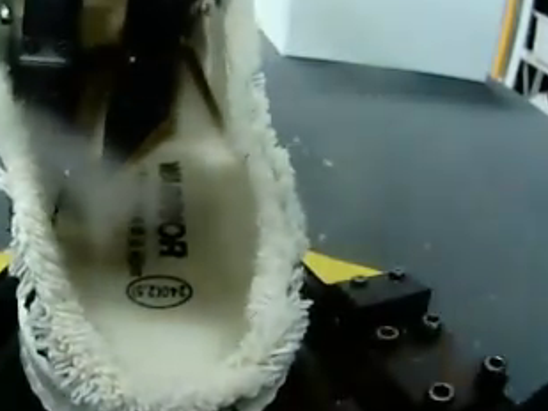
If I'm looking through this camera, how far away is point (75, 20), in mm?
~100 mm
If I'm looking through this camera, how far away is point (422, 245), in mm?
~168 mm
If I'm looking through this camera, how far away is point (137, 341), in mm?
~85 mm
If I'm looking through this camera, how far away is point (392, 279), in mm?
~91 mm
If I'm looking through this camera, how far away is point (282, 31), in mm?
~339 mm
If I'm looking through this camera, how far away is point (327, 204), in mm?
~179 mm
